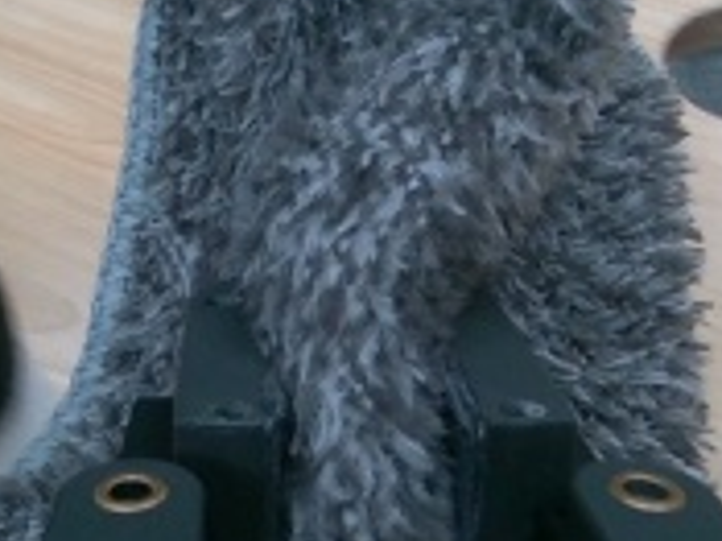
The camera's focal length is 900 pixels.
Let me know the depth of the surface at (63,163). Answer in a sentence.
The estimated depth of the surface at (63,163) from the camera is 10.9 in.

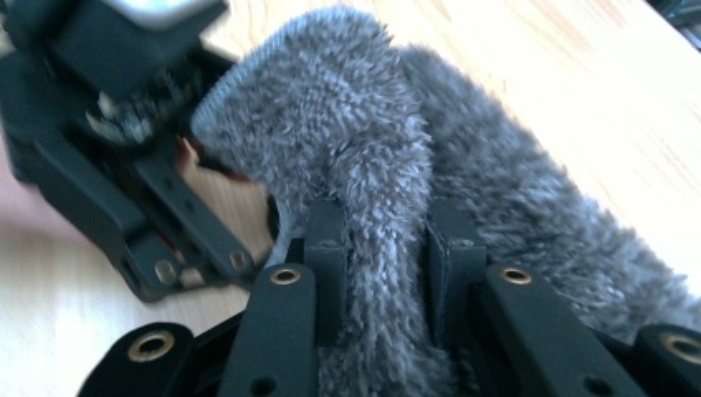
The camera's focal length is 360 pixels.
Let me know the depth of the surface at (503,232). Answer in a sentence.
The estimated depth of the surface at (503,232) from the camera is 4.1 in.

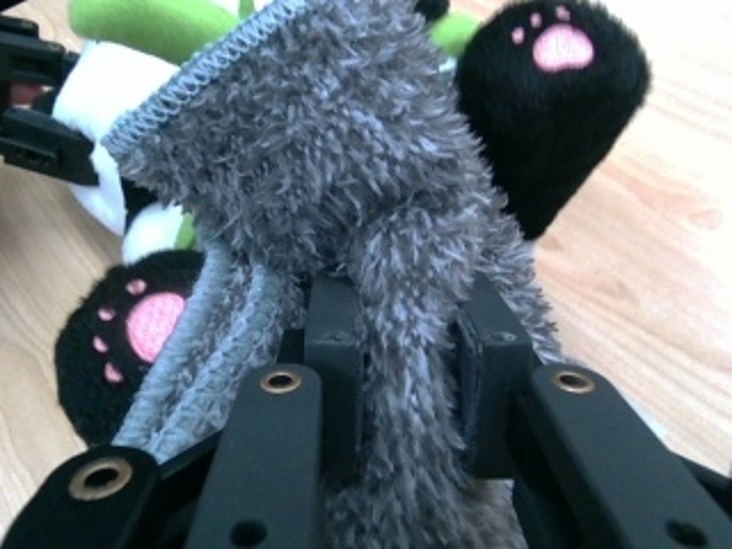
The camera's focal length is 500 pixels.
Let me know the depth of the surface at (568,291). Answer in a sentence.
The estimated depth of the surface at (568,291) from the camera is 8.6 in.

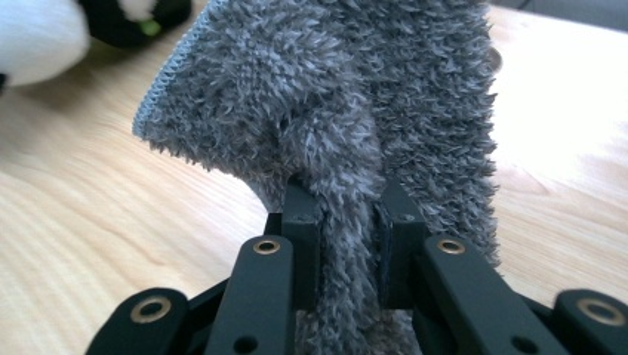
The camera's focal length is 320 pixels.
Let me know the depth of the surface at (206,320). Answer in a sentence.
The estimated depth of the surface at (206,320) from the camera is 2.5 in.

